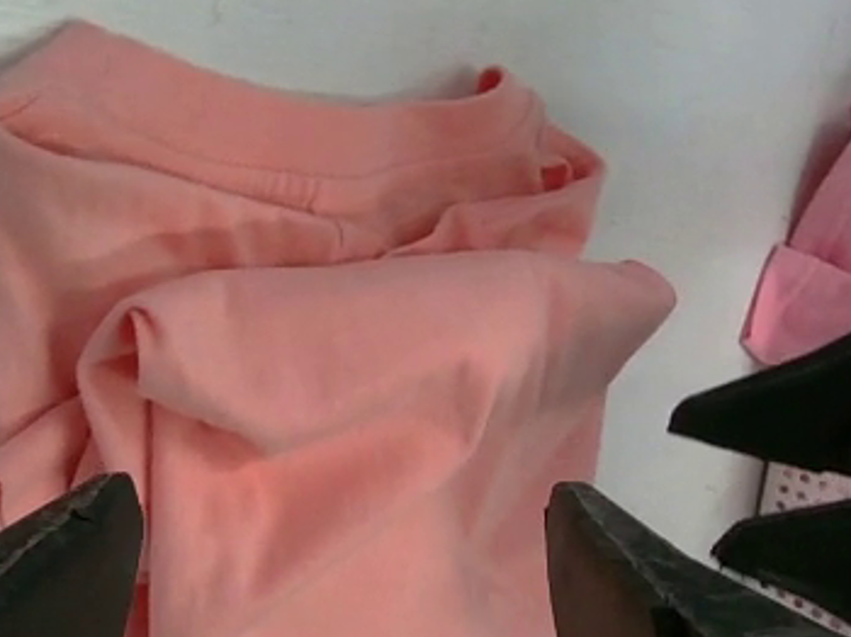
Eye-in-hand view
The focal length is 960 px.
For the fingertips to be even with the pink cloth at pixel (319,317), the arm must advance 0.074 metres.
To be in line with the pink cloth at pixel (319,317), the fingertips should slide 0.008 metres left.
